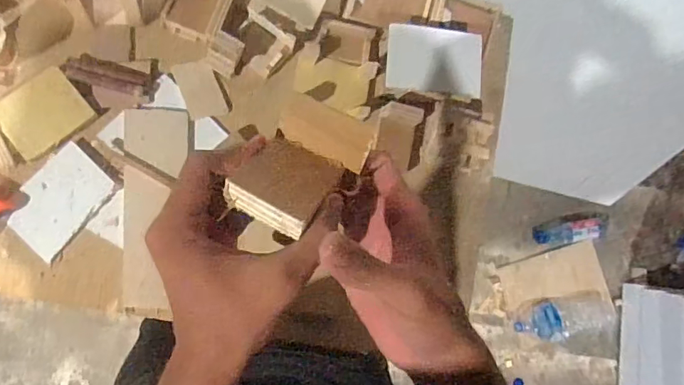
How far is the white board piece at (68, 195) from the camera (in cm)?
62.6
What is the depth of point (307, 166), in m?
0.269
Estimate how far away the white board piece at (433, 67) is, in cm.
65.2
